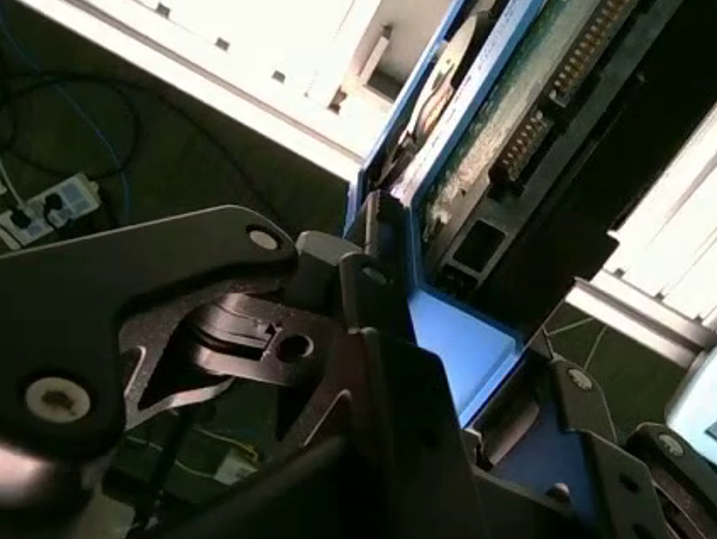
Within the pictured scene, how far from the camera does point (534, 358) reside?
0.131 meters

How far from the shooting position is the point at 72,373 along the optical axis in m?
0.072

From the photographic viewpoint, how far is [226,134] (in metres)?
1.338

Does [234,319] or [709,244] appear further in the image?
[709,244]

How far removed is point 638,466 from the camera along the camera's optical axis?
0.099 meters

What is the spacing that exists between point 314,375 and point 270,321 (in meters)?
0.013

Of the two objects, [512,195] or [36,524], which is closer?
[36,524]

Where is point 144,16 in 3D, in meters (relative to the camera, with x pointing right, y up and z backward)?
(-0.132, 0.157, -0.433)

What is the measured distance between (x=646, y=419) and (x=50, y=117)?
1487 mm

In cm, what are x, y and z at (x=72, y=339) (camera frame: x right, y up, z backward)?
(-3.2, -0.8, -7.6)

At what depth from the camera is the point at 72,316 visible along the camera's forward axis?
0.079m

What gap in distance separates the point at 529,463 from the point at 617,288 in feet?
1.376

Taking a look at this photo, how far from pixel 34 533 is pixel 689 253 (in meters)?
0.499

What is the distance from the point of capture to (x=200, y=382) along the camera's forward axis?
10.7 centimetres

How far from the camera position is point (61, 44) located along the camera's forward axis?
128.5cm

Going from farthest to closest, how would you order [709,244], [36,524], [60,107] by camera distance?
[60,107] > [709,244] > [36,524]

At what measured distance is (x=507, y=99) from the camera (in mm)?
136

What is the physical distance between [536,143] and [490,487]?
0.065 m

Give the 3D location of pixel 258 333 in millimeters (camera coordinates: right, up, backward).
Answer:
(-16, -10, -109)

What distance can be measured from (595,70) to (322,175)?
125.8 cm

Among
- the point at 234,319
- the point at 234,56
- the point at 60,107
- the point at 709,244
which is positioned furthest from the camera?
the point at 60,107

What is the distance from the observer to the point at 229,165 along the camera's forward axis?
4.470 feet

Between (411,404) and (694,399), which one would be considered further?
(694,399)
